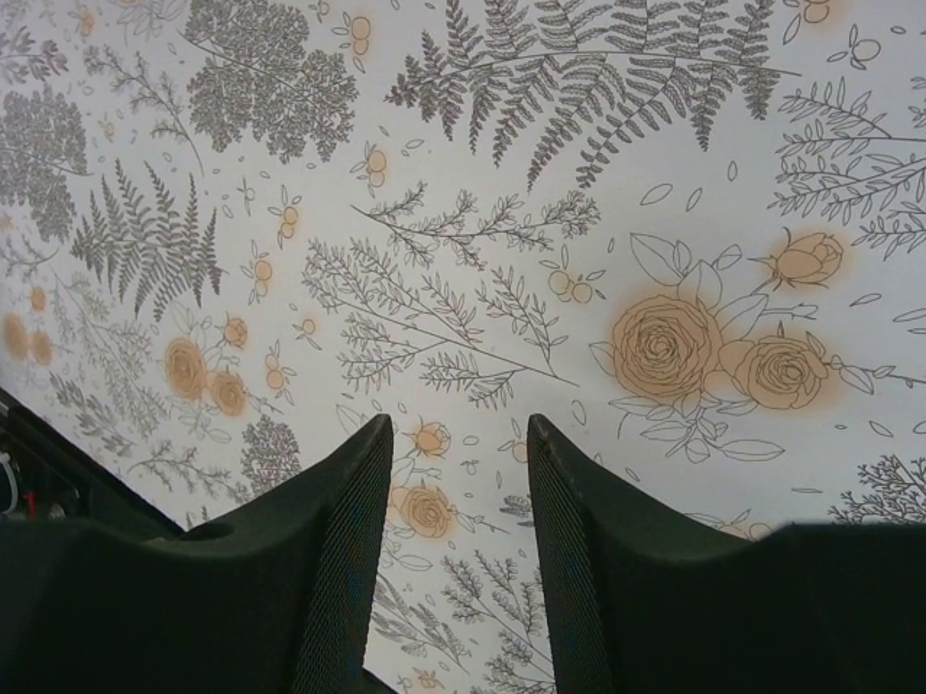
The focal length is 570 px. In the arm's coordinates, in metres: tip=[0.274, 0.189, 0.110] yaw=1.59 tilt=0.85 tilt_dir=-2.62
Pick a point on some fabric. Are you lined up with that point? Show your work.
Fabric: at (628, 220)
Where the gripper would land if it went straight down: (577, 368)
Offset right in the picture ≈ 0.019 m
Offset up in the picture ≈ 0.059 m
Picture right, in the arm's axes = (cos(yaw), sin(yaw)) = (cos(1.59), sin(1.59)) = (-0.019, 1.000)
Picture up, in the arm's axes = (-sin(yaw), cos(yaw)) = (-1.000, -0.019)
Move = offset right · picture right + offset up · picture up = 0.019 · (-0.019, 1.000) + 0.059 · (-1.000, -0.019) = (-0.059, 0.018) m
Goal = tip + move = (0.274, 0.189) + (-0.059, 0.018) = (0.215, 0.207) m
Distance to move = √((-0.059)² + 0.018²) = 0.062 m
Lined up (within 0.02 m)? 0.062 ≥ 0.02, so no
